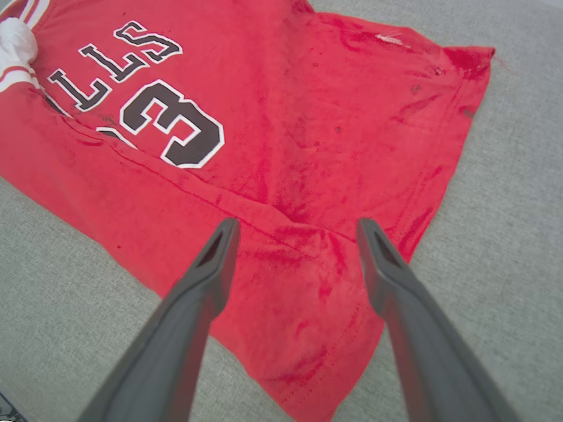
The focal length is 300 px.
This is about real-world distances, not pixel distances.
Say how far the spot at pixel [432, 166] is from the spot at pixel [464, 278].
2.7 in
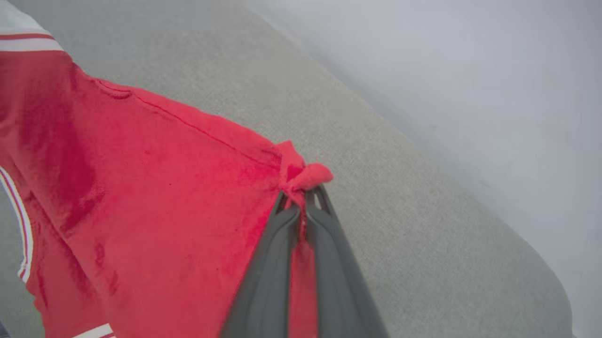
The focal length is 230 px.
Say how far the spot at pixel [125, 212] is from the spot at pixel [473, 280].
16.6 in
